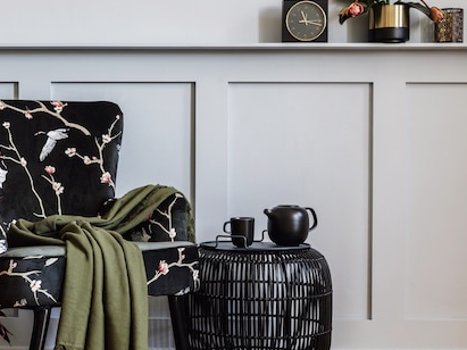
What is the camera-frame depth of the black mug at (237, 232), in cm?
297.3
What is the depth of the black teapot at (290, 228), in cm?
297.9
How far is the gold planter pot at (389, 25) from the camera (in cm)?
328.1
